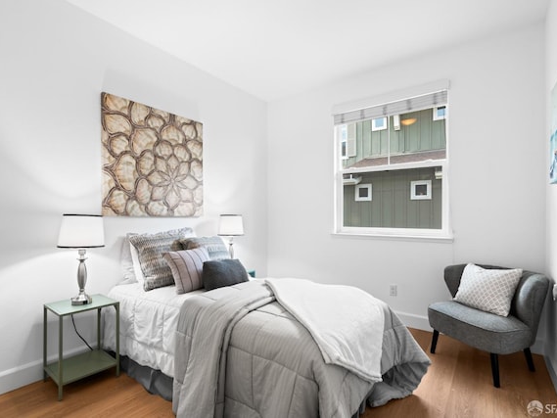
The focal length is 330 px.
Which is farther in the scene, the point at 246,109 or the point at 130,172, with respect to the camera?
the point at 246,109

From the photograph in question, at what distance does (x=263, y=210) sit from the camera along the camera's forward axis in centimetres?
442

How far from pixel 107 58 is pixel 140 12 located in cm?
47

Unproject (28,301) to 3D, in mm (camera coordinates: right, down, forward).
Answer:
(-1732, 645, 2281)

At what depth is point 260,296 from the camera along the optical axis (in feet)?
6.67

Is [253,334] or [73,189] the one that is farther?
[73,189]

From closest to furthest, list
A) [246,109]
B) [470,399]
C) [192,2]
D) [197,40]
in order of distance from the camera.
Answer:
[470,399] < [192,2] < [197,40] < [246,109]

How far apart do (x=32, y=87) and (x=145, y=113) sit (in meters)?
0.84

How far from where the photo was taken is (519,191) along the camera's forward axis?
2.80 metres

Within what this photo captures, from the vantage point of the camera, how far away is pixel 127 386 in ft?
7.38

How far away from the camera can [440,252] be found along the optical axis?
318 cm

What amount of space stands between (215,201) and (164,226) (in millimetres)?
714

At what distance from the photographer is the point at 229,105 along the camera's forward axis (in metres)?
3.91

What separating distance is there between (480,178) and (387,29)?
1.57 m

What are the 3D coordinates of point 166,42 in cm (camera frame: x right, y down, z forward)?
(-103, -154, 303)

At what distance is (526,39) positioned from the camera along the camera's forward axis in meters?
2.77

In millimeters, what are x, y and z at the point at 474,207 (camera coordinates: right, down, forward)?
(1807, -18, 3015)

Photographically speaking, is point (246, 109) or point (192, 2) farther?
point (246, 109)

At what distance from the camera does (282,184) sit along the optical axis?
4.35 m

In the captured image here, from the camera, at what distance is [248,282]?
8.01 ft

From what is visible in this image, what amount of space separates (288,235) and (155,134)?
2061 millimetres

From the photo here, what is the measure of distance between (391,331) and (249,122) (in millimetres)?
3050

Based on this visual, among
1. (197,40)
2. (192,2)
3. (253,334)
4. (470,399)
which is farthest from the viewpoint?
(197,40)
